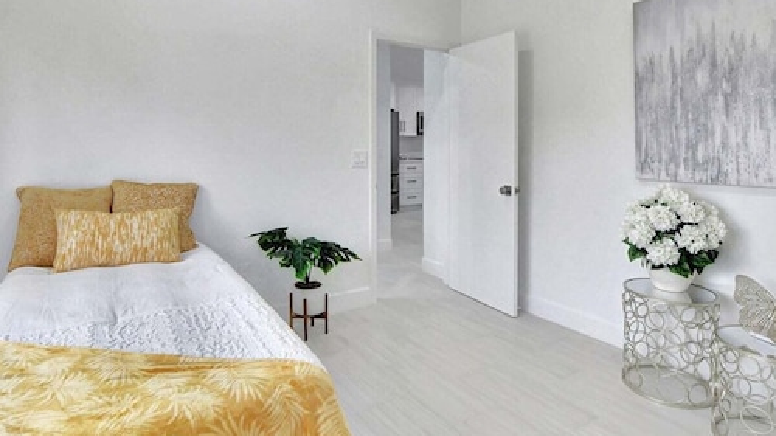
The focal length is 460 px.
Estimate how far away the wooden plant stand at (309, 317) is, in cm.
290.6
